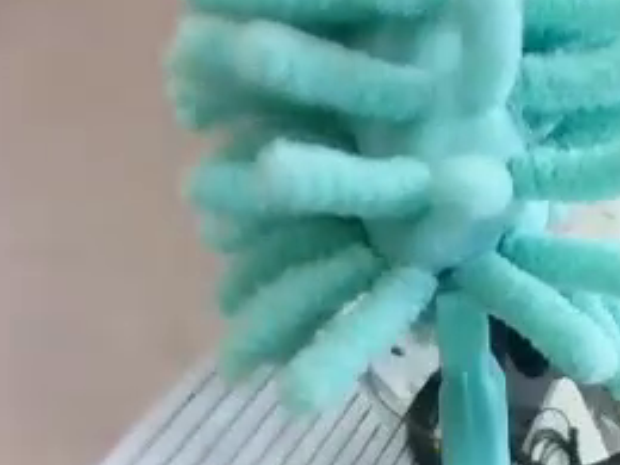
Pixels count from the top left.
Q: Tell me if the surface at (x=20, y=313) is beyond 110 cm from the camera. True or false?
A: False
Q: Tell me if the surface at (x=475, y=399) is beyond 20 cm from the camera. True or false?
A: False
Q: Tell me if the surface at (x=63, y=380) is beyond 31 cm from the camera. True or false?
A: True
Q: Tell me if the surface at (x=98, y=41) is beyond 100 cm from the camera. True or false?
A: False
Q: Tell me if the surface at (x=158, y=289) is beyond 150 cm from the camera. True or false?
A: False
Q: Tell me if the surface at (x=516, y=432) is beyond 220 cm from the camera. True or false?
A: False
